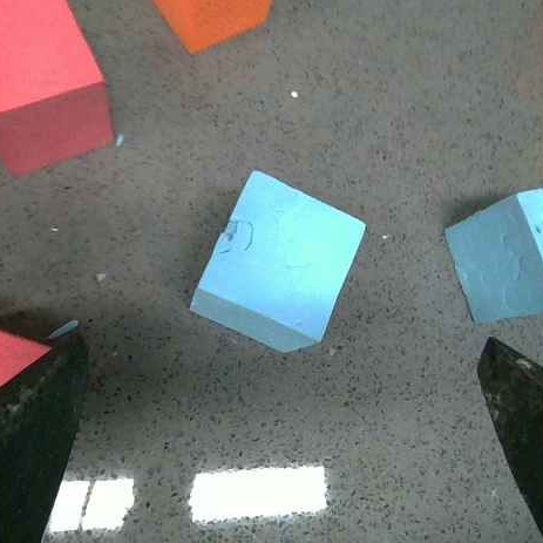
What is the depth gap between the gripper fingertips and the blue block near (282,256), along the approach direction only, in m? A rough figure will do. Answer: around 0.10m
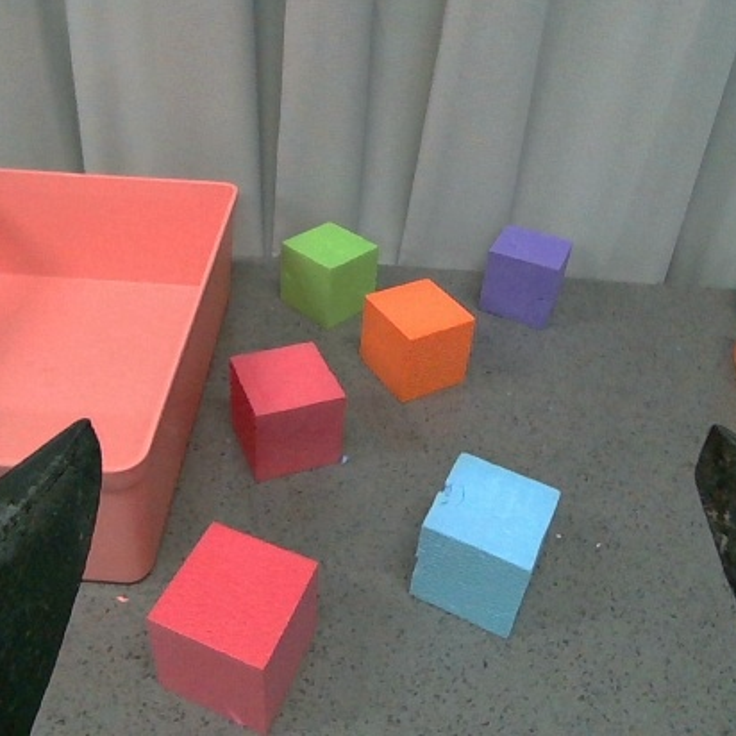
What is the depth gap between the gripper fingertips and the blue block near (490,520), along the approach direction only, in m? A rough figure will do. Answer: around 0.19m
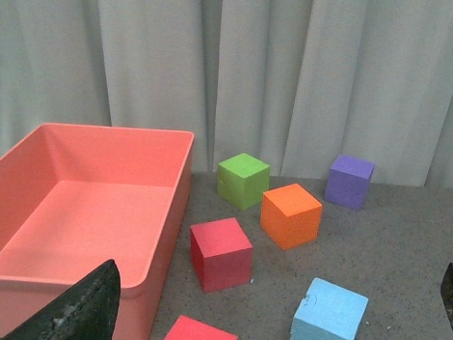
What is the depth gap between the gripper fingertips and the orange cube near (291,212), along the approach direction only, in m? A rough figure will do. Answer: around 0.36m
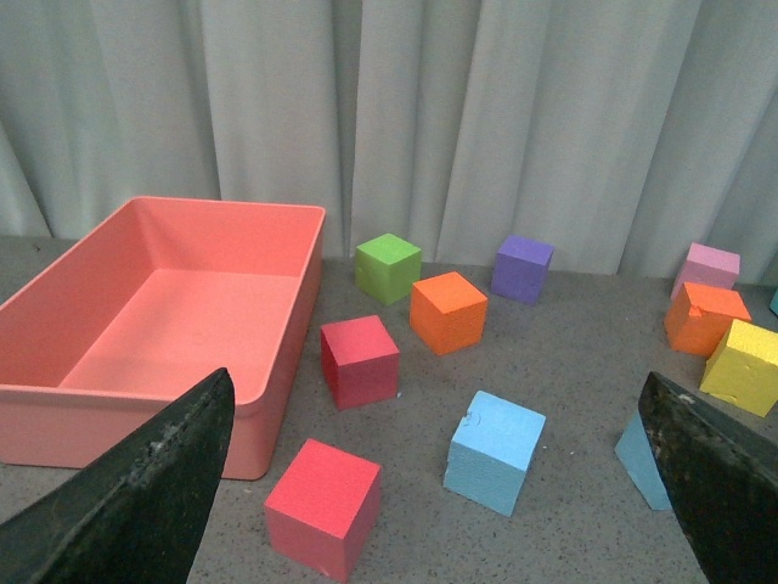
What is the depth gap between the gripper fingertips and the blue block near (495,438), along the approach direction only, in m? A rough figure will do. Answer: around 0.19m
